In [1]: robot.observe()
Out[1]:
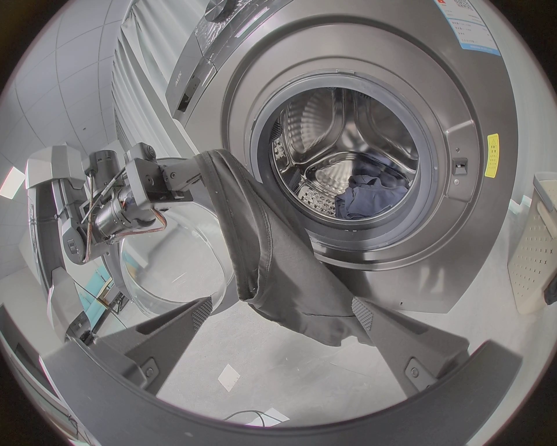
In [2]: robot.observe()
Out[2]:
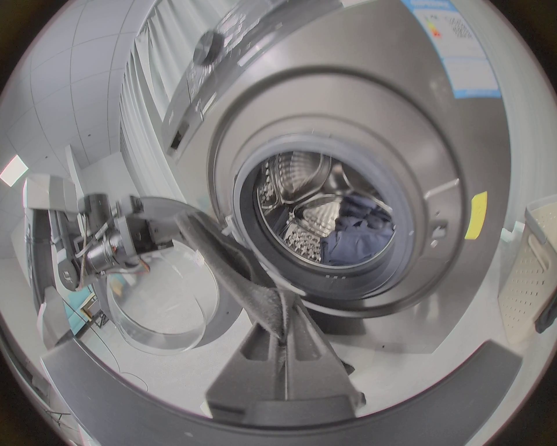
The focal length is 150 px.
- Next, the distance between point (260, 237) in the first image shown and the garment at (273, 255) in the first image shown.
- I get 3.2 centimeters.
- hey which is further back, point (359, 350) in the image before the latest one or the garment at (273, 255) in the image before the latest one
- Point (359, 350) in the image before the latest one is deeper.
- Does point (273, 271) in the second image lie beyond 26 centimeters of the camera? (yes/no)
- yes
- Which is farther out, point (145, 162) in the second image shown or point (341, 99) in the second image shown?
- Point (145, 162) in the second image shown is further.
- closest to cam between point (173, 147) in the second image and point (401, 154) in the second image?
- That's point (401, 154) in the second image.
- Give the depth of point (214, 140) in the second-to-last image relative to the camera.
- Roughly 29.4 centimeters from the viewpoint.
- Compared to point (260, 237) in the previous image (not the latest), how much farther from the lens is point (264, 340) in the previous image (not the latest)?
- 33.9 centimeters behind.
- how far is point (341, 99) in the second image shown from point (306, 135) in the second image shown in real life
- About 5.5 centimeters.
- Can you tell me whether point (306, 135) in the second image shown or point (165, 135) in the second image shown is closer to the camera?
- Point (306, 135) in the second image shown, by the look of it.
